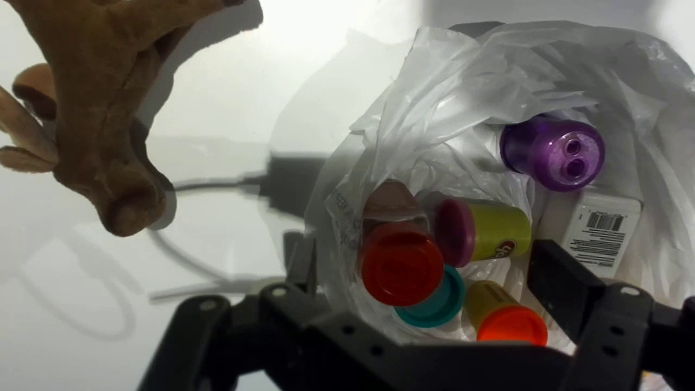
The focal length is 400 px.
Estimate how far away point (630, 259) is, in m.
0.314
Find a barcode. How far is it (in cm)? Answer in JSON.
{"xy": [605, 221], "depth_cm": 28.6}
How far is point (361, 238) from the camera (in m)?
0.219
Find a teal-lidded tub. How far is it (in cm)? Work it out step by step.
Pixel: (434, 304)
Opposite edges: (409, 324), (462, 281)
Size in the image = √((462 − 409)² + (324 − 281)²) = 68 px
True size ≈ 4.8 cm
Distance = focal length × true size ÷ size in the image = 400 × 4.8 ÷ 68 = 28.2 cm
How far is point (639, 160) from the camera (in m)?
0.275
